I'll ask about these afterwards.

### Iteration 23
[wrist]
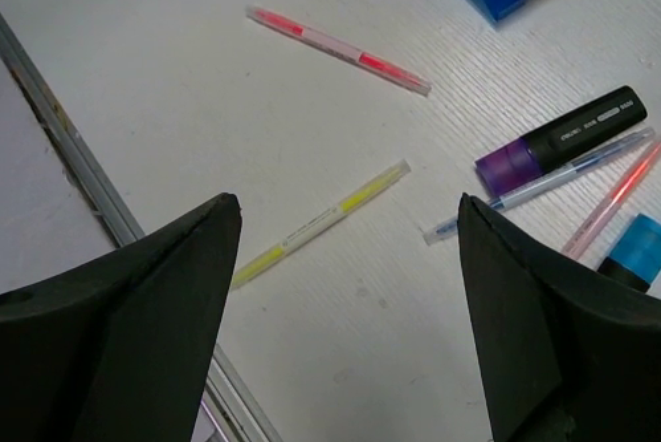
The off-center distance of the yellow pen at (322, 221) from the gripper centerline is 2.6 centimetres left.
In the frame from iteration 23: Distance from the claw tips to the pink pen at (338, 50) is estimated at 23.8 centimetres.
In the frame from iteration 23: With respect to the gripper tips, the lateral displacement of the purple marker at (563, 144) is 12.2 centimetres right.

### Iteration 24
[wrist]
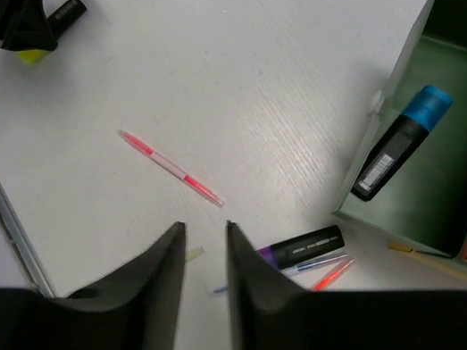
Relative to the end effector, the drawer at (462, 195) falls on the right.
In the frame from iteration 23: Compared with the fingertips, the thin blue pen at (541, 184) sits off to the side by 11.1 centimetres right.
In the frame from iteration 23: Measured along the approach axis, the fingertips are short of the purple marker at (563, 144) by 11.9 centimetres.
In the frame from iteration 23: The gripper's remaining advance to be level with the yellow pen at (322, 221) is 10.2 centimetres.
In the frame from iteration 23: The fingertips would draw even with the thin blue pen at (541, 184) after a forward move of 10.4 centimetres.
